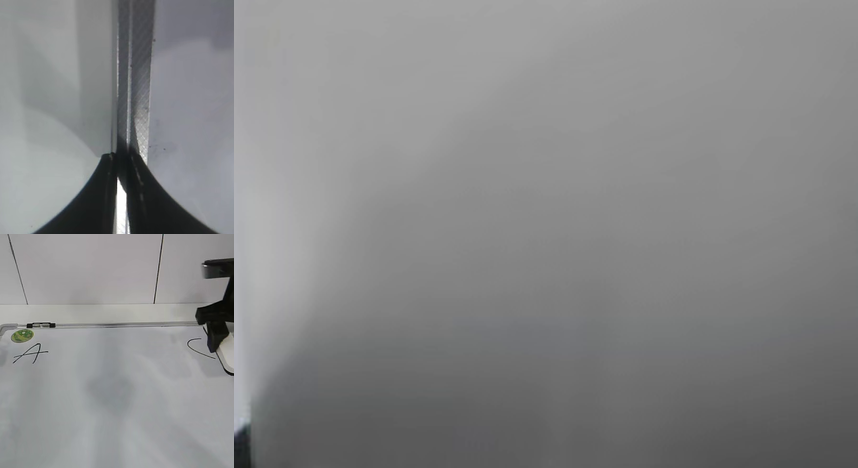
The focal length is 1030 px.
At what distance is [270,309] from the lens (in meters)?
0.090

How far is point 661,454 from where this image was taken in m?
0.088

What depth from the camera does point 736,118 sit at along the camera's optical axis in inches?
3.33

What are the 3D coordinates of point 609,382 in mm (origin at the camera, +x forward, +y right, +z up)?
(87, 5, -13)

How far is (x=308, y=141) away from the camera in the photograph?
0.289 ft

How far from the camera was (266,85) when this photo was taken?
0.089m

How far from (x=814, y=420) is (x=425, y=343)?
0.034 meters

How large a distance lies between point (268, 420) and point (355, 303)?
1.4 centimetres

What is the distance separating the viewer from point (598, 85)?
0.085 meters

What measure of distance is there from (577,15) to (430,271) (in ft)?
0.081

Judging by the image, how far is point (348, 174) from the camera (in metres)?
0.088

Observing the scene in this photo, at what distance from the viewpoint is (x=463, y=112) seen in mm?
86

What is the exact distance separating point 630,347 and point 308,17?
39 millimetres

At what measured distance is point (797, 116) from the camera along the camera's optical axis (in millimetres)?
84

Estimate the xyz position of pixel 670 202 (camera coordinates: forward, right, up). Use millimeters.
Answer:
(85, 10, 3)

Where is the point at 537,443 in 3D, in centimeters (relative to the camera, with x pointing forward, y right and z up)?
(8.9, -0.1, -1.8)

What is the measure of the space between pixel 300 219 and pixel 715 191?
0.035m
